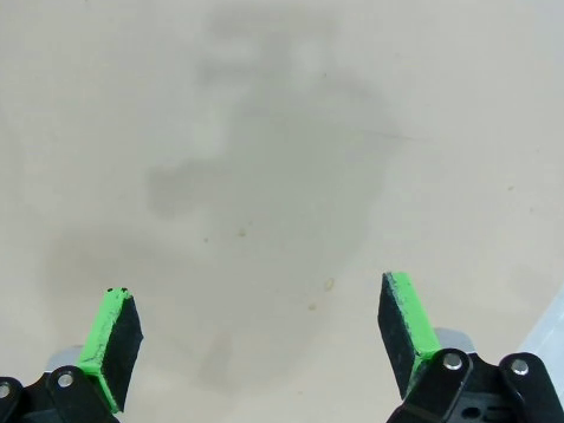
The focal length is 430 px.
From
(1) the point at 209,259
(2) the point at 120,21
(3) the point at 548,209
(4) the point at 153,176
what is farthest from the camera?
(3) the point at 548,209

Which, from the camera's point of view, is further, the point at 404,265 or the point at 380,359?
the point at 380,359

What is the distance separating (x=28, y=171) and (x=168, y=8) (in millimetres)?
151

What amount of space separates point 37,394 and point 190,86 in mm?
218

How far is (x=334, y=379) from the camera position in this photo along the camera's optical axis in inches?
13.76

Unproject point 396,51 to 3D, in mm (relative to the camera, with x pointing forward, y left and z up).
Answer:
(270, -79, 107)

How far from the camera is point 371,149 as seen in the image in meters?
0.289

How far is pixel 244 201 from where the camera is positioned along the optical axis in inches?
11.46

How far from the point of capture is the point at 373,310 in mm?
330

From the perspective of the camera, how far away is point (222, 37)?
0.839ft

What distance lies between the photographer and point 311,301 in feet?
1.055

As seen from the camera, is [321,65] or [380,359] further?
[380,359]

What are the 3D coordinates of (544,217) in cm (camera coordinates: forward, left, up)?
(32.5, -22.8, -0.8)

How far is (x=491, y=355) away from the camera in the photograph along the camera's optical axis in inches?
14.37

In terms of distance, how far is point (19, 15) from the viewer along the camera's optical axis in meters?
0.233

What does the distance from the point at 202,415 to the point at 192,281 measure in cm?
13.8

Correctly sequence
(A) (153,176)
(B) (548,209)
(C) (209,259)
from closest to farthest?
(A) (153,176) < (C) (209,259) < (B) (548,209)

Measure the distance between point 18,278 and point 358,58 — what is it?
0.303 m

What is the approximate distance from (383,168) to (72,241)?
0.230 m

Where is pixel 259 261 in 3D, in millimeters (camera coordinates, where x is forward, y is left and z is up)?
(306, 16, -36)

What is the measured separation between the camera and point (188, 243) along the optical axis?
29.6cm

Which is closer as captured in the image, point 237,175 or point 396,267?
point 237,175

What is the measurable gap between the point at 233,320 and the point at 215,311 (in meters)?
0.016
